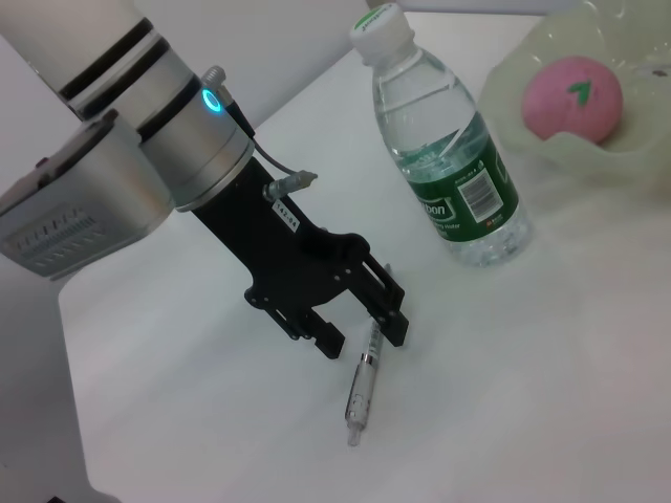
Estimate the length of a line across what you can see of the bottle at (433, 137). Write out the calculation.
True size ≈ 5.9 cm
Opposite edges: (392, 159), (479, 113)
Size in the image = √((479 - 392)² + (159 - 113)²) = 98 px
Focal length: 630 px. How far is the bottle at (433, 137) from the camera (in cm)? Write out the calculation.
Depth = focal length × true size / size in the image = 630 × 5.9 / 98 = 37.9 cm
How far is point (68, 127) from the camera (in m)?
0.77
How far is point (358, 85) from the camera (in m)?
0.78
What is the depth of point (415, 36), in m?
0.80
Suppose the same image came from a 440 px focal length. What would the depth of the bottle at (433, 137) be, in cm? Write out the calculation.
Depth = focal length × true size / size in the image = 440 × 5.9 / 98 = 26.5 cm
